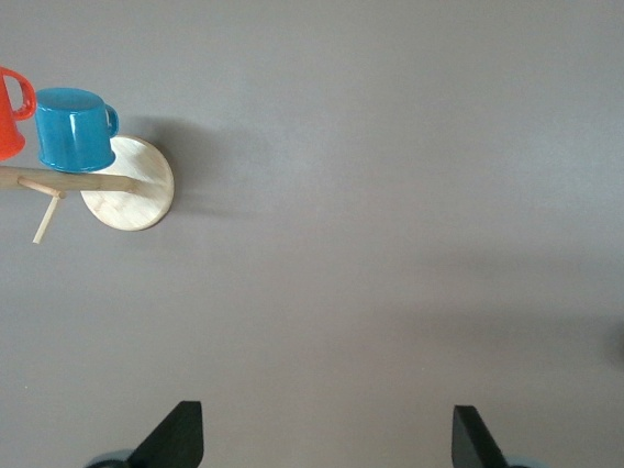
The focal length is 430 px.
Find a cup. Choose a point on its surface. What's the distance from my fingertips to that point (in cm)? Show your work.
Where the fingertips would meet: at (328, 429), depth ≈ 16.4 cm
Cup: at (77, 125), depth ≈ 44.1 cm
Ahead = object depth - fingertip depth = 44.1 - 16.4 = 27.7 cm
Right of the fingertips ≈ -28.0 cm
Down from the fingertips ≈ -21.2 cm
Distance = sqrt(ahead^2 + right^2 + down^2) = sqrt(27.7^2 + (-28.0)^2 + (-21.2)^2) = 44.7 cm
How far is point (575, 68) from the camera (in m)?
0.564
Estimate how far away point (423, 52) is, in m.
0.564
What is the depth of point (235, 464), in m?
0.673
